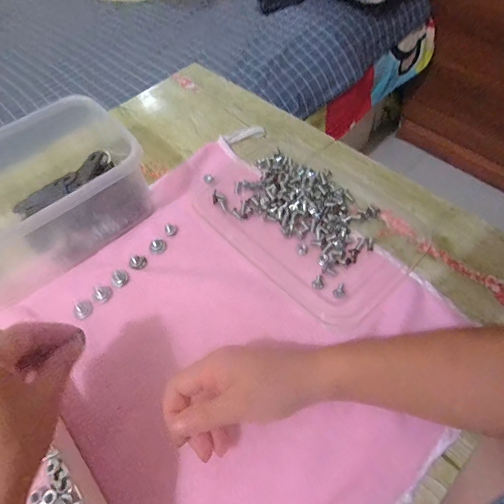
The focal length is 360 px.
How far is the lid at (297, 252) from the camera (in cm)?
39.3
